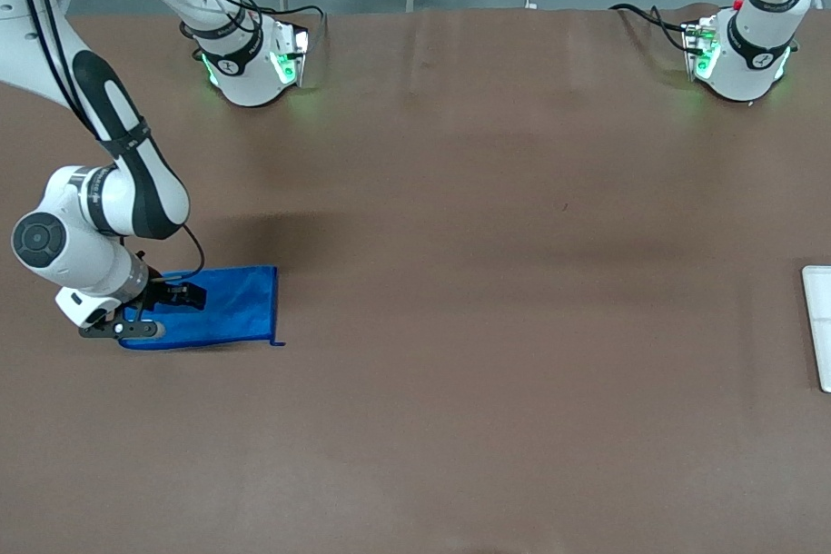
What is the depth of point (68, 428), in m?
1.064
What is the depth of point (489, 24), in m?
1.357
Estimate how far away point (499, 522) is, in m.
0.994
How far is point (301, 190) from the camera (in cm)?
123.2
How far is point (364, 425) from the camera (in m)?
1.061
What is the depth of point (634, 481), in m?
1.016
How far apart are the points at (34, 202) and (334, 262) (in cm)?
65.4
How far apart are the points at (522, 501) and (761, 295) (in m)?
0.591
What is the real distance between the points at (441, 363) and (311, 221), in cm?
40.3
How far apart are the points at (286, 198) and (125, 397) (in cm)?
47.8
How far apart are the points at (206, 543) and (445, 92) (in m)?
0.986
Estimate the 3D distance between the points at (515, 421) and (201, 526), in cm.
56.3
